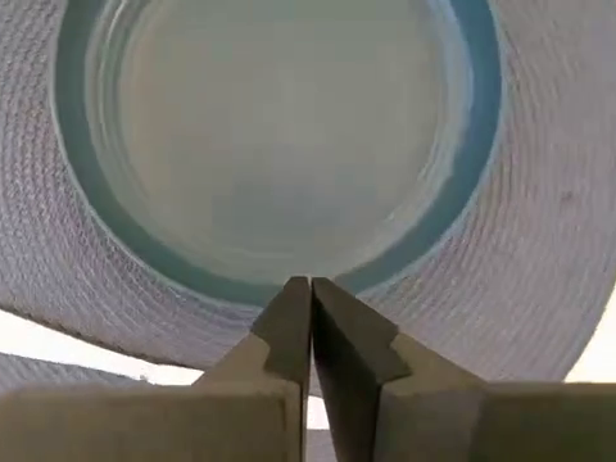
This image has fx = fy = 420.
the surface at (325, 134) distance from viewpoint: 0.219m.
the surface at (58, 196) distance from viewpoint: 0.206m.
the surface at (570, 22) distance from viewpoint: 0.230m.
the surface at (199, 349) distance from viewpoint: 0.219m.
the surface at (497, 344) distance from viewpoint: 0.238m.
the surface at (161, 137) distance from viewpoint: 0.210m.
